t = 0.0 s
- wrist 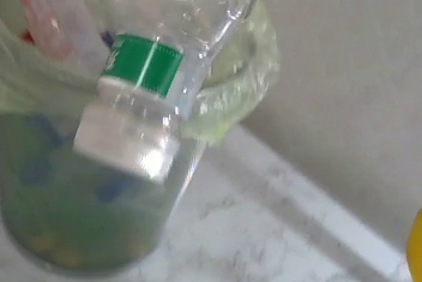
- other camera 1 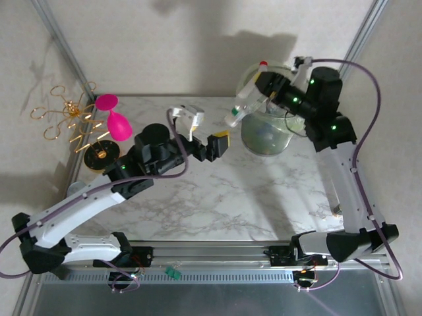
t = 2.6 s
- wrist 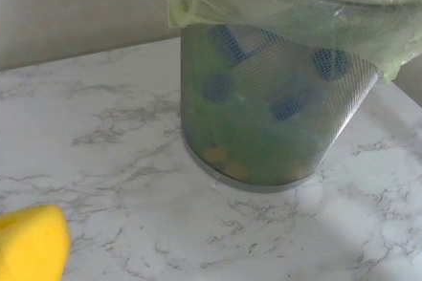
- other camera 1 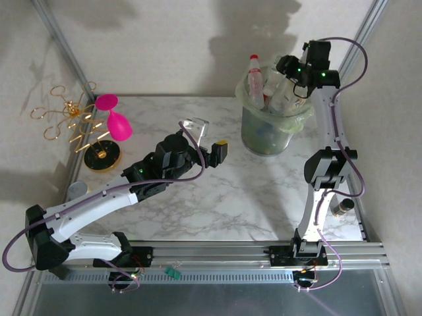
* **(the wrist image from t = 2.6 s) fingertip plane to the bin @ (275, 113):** 25.8cm
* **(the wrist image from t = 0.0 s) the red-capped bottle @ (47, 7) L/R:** left
